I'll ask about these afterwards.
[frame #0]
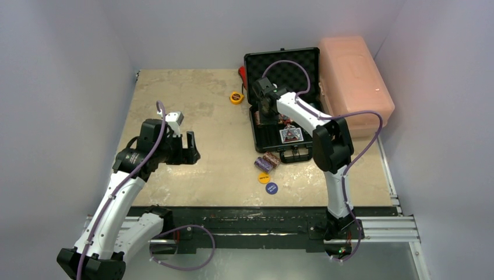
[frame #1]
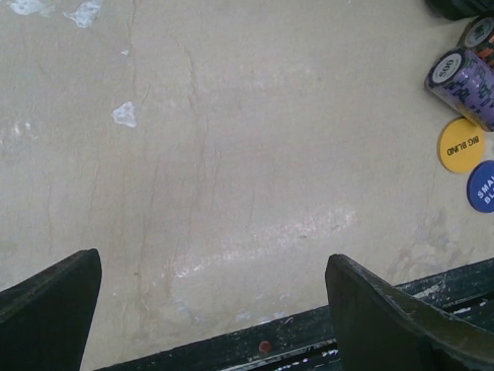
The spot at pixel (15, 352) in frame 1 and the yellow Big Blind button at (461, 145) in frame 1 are 386 mm apart.
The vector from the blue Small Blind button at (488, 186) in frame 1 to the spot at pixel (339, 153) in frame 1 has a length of 155 mm.
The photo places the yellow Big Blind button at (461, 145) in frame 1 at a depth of 386 mm.
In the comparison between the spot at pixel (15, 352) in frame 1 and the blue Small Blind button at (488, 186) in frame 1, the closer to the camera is the spot at pixel (15, 352) in frame 1.
